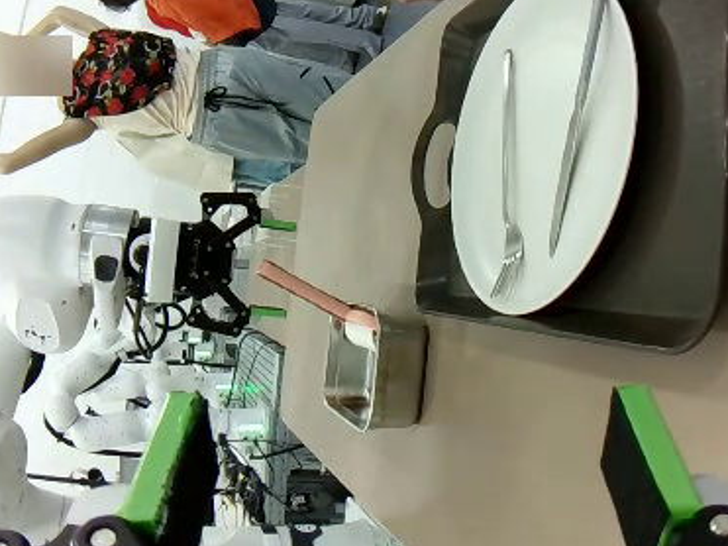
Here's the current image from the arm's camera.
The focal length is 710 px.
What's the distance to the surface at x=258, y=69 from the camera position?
~2.00 m

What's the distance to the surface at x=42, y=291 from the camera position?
~0.69 m

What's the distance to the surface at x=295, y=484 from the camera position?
~2.28 m

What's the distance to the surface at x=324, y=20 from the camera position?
~4.38 m

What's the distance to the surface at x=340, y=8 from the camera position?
~4.42 m

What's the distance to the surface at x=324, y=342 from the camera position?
~1.08 m

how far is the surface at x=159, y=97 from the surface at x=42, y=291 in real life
~1.42 m

